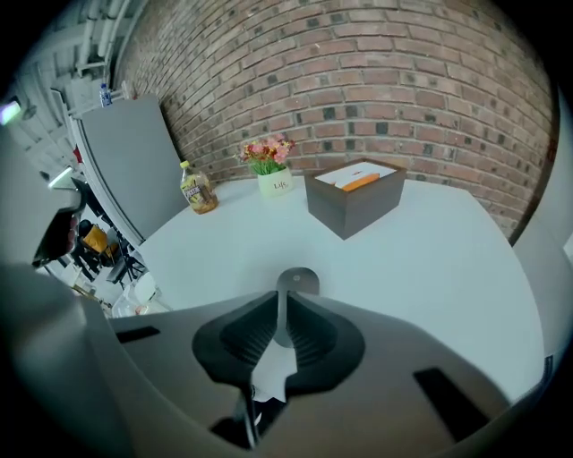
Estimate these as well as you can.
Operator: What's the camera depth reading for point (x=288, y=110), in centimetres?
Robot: Looks like 42.3cm.
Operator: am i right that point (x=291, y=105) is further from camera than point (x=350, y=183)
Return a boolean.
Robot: true
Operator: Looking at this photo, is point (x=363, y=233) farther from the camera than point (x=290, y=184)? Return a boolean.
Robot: false
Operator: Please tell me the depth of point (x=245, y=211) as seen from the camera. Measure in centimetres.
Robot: Looks like 42.0cm.
